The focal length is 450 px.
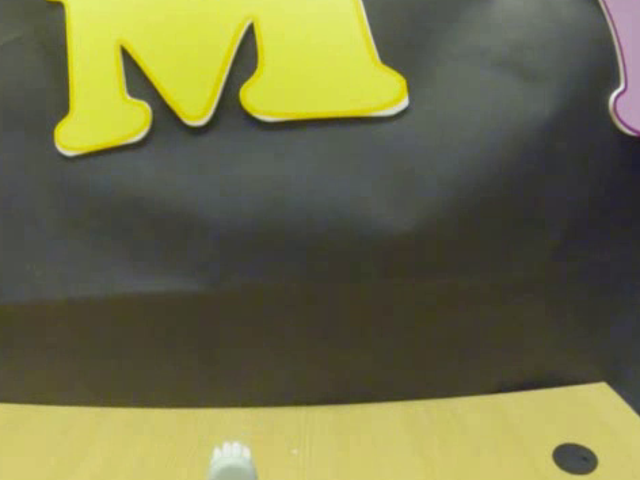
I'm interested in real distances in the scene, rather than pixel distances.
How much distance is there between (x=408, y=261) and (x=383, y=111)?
15.7cm

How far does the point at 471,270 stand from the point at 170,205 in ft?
0.96

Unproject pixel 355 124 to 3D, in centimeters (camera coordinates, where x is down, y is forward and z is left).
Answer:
(-11.9, 37.9, -3.5)

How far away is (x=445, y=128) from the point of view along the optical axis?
37.5 centimetres

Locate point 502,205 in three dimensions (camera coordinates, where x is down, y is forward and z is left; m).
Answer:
(-0.046, 0.389, -0.172)

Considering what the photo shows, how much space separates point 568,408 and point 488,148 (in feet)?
1.11

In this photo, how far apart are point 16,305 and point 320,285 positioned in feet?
1.10

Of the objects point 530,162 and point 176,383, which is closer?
point 530,162

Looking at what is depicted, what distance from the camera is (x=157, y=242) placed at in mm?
397

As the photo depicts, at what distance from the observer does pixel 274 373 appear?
1.439 feet

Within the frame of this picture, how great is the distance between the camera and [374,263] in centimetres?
40.4

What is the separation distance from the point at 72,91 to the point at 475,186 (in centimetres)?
40.0

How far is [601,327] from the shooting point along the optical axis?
0.43m

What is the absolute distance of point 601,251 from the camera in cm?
40.2

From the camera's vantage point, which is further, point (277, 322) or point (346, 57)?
point (277, 322)

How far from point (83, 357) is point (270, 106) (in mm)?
362

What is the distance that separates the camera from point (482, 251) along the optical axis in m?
0.40

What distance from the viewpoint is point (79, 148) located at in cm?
38.4

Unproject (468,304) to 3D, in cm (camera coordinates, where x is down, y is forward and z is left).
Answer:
(6.6, 42.0, -15.2)

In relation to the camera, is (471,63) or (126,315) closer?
(471,63)

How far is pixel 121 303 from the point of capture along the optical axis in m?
0.40
